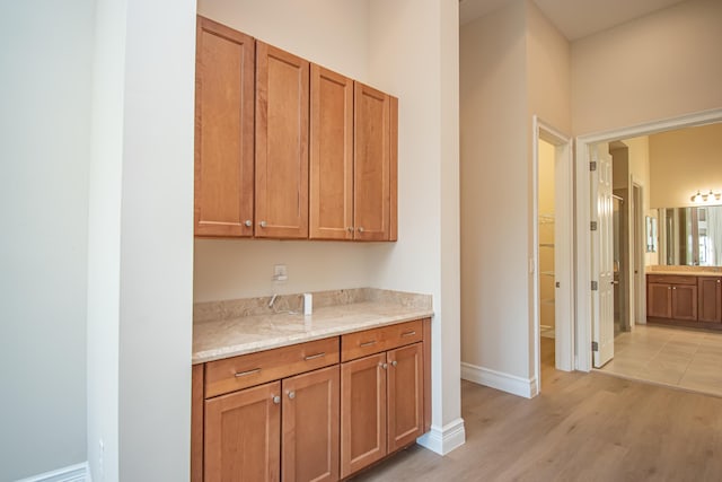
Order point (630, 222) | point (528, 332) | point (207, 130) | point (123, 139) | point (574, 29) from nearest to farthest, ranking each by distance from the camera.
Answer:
point (123, 139), point (207, 130), point (528, 332), point (574, 29), point (630, 222)

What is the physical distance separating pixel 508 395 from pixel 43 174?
3581mm

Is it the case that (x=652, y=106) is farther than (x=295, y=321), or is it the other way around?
(x=652, y=106)

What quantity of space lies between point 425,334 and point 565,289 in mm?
2167

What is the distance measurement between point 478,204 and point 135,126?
297 cm

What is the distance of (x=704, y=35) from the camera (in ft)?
10.6

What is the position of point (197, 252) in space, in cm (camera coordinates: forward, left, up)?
(200, 87, -6)

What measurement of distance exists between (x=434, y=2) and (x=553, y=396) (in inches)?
125

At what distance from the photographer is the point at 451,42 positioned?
8.06ft

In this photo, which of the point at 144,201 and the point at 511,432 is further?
the point at 511,432

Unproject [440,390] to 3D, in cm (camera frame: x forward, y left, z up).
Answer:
(232, -49, -93)

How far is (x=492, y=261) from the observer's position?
3.47 meters

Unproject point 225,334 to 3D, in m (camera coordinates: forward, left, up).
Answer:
(1.71, 0.62, -0.43)

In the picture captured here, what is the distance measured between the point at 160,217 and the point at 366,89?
5.11 ft

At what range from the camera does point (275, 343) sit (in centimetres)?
161

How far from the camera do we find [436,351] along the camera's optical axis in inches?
92.2

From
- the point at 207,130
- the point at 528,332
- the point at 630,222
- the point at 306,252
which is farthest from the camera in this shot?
the point at 630,222

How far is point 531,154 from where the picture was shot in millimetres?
3299

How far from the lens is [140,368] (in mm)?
1299

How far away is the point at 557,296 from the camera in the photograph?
3.79 m

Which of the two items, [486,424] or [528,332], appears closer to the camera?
[486,424]

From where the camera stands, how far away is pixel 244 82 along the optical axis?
1.82 meters

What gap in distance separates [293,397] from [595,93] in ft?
13.4
